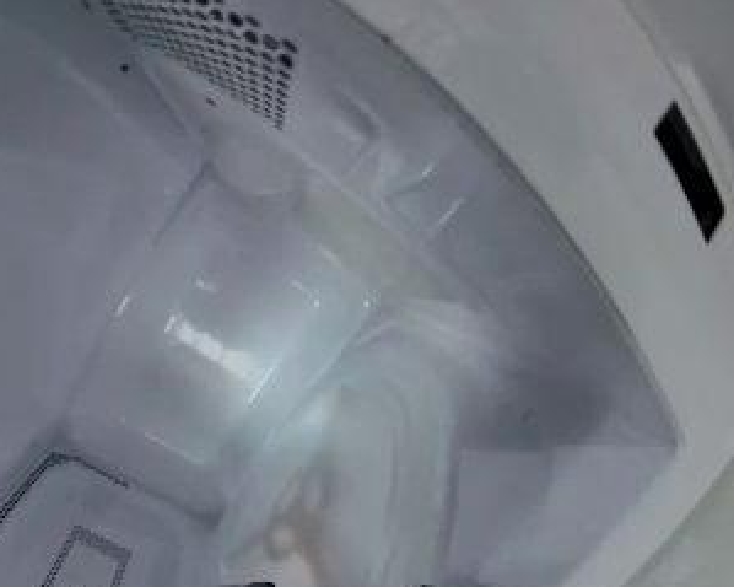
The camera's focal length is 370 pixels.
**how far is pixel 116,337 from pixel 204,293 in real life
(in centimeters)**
~9.0 cm

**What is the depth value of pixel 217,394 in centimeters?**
~31.9 cm

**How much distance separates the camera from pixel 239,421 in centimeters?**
~32.3 cm

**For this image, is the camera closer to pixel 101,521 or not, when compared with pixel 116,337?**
yes

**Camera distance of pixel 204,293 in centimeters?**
~31.4 cm

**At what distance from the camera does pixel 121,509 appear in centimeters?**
~24.9 cm

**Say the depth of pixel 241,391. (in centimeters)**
~32.4 cm

